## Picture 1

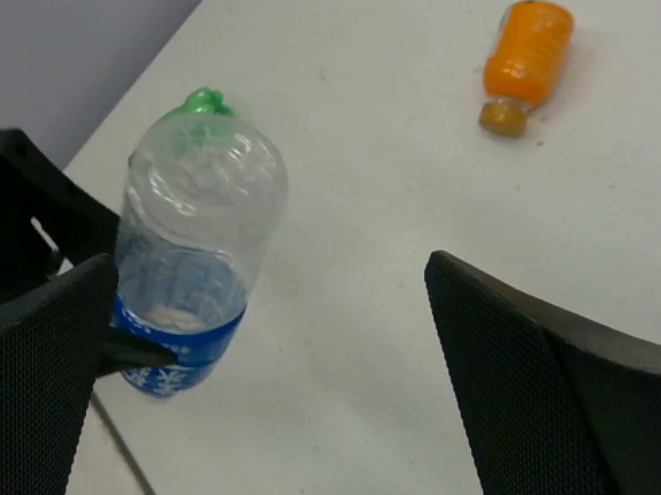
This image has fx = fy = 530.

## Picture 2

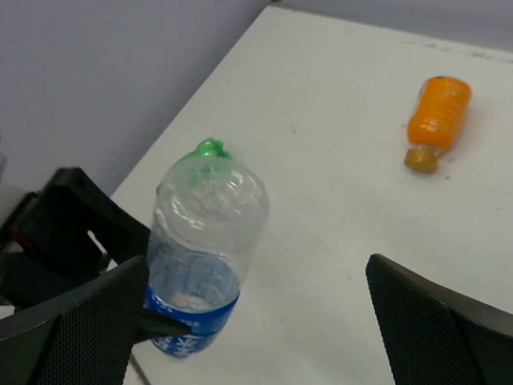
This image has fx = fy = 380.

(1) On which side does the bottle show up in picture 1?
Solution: right
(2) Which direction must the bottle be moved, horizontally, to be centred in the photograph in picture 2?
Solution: left
